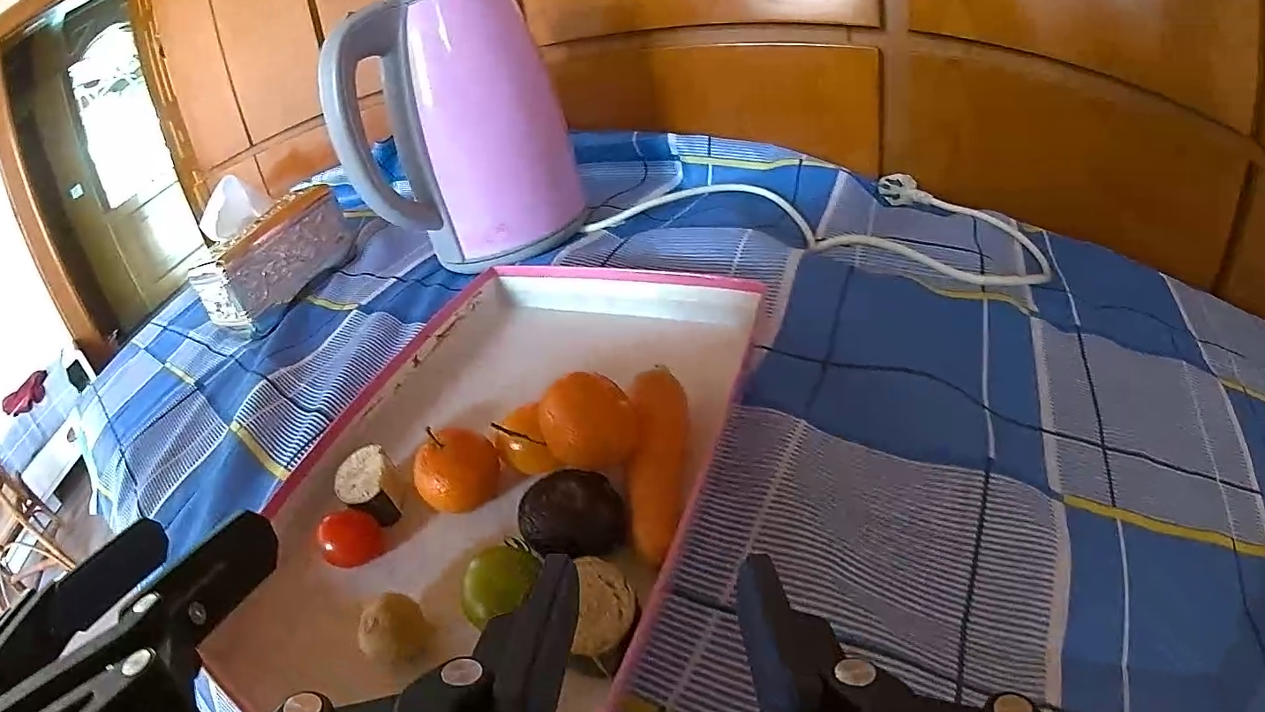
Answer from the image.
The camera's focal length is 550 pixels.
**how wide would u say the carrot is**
To grasp the carrot, the gripper must open about 22 millimetres.

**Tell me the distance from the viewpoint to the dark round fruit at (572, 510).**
The dark round fruit at (572, 510) appears at a camera distance of 202 millimetres.

